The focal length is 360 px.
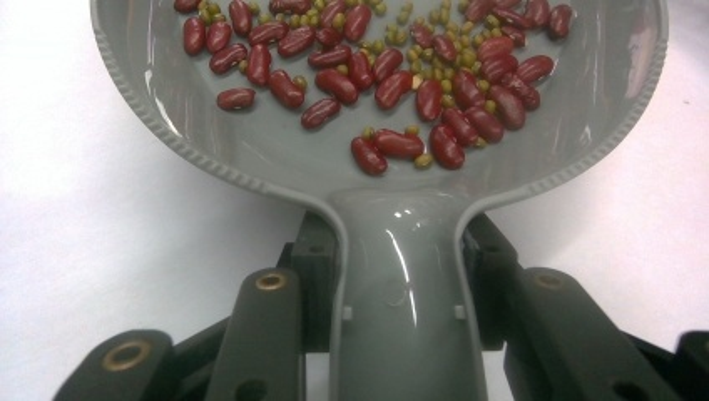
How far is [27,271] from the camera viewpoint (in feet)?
0.40

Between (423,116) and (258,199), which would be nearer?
(423,116)

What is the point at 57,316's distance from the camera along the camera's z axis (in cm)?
11.8

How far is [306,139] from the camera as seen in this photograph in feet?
0.35

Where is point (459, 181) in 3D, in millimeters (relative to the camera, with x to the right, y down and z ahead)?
(28, -5, 99)

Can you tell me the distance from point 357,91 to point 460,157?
3.8 cm

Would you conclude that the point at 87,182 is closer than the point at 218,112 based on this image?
No

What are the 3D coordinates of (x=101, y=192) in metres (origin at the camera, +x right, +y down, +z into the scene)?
(-0.099, -0.003, 0.140)

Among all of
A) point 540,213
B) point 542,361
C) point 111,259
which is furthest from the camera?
point 540,213

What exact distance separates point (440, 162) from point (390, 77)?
3.3cm

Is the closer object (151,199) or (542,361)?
(542,361)

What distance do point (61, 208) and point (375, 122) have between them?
0.12 m

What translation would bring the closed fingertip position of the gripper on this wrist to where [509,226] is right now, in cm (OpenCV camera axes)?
(5.6, 0.4, 4.1)

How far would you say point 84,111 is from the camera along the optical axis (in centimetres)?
15.6

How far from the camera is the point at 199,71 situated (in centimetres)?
11.6

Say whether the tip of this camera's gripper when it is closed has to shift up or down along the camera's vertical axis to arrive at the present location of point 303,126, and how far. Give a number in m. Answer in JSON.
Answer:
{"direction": "up", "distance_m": 0.030}

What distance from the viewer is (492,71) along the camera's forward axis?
0.11 m

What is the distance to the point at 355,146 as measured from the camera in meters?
0.10

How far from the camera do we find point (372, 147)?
101 millimetres

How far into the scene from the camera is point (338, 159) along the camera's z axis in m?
0.10

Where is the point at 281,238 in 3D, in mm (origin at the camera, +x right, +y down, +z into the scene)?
(-28, 14, 140)

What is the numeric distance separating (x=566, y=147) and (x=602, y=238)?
87mm

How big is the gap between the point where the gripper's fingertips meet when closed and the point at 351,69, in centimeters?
5.0

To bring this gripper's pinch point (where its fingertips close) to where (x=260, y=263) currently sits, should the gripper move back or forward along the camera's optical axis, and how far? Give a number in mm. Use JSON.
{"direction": "forward", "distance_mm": 21}

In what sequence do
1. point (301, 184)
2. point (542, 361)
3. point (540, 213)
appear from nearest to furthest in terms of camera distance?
point (542, 361), point (301, 184), point (540, 213)

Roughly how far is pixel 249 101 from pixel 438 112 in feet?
0.19

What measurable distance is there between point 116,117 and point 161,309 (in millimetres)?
89
